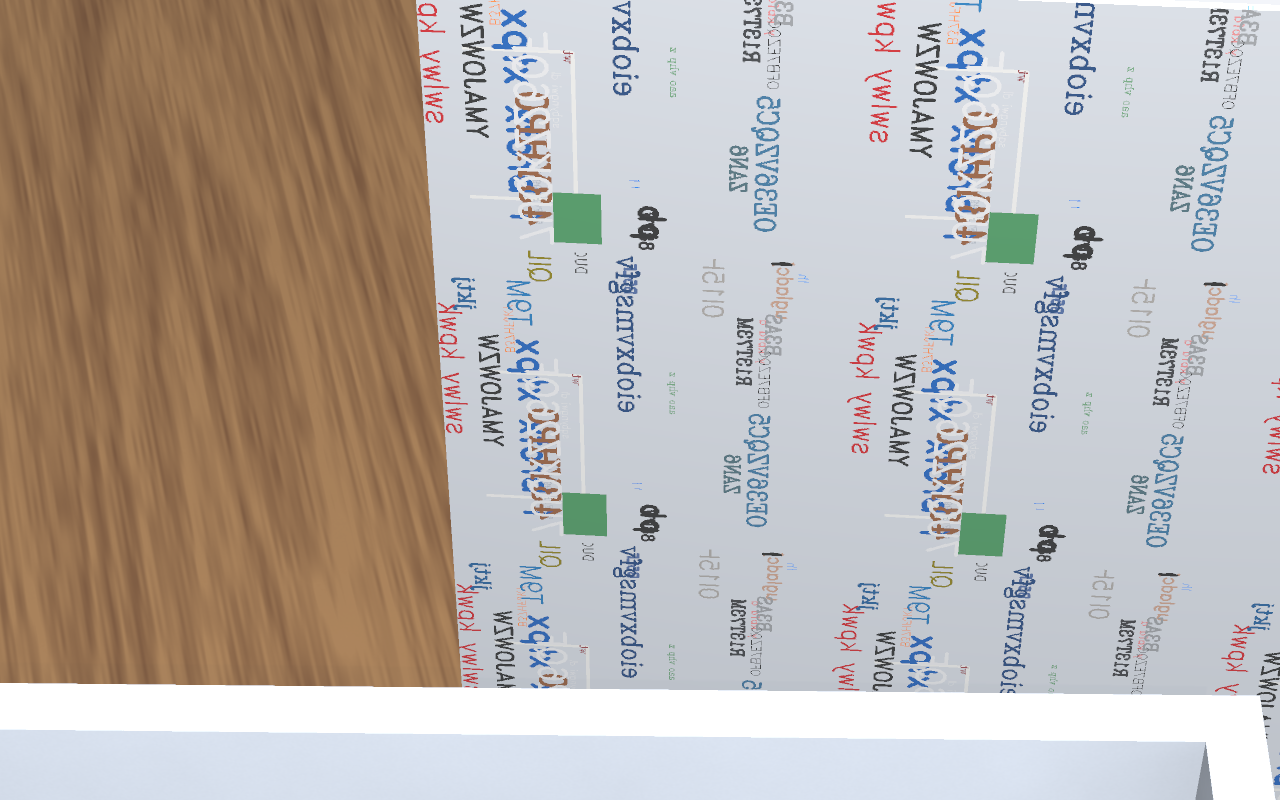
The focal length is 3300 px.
Looking at the point at (74,678) and the point at (748,466), the one further back is the point at (74,678).
The point at (959,594) lies at roughly 737 mm from the camera.
For the point at (459,557) versus the point at (197,127), the deeper object is the point at (197,127).
The z-distance from the camera to the point at (879,729) is 668 mm.
The camera is separated from the point at (99,724) by 670 mm.
The estimated distance from the point at (959,594) to the point at (748,466) is 61 mm.
